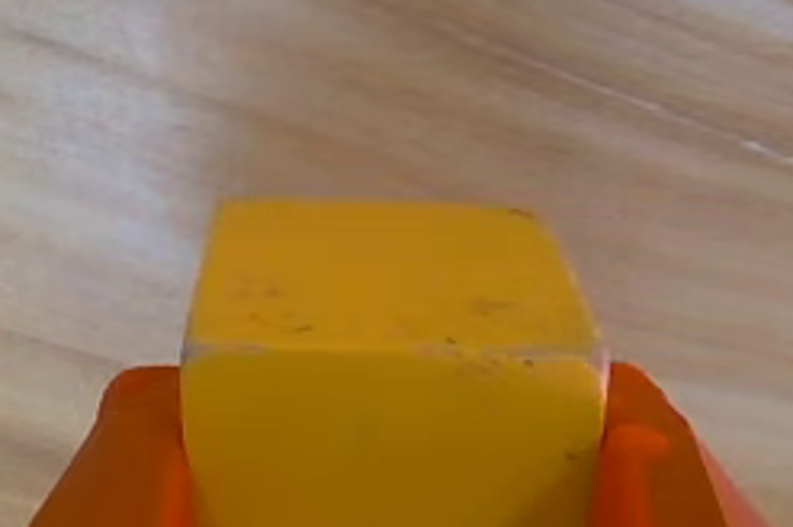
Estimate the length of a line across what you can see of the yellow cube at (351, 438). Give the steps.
Physical span ≈ 4.0 cm
Endpoints: (187, 438), (598, 438)
Span in the image = 598 − 187 = 411 px
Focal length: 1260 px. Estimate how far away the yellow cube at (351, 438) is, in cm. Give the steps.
Distance from the camera = focal length × physical span ÷ span in the image = 1260 × 4.0 ÷ 411 = 12.3 cm
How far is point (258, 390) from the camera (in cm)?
12.0
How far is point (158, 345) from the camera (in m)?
0.186
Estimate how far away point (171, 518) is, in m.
0.117
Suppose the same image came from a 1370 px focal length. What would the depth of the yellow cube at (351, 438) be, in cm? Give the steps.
Distance from the camera = focal length × physical span ÷ span in the image = 1370 × 4.0 ÷ 411 = 13.3 cm
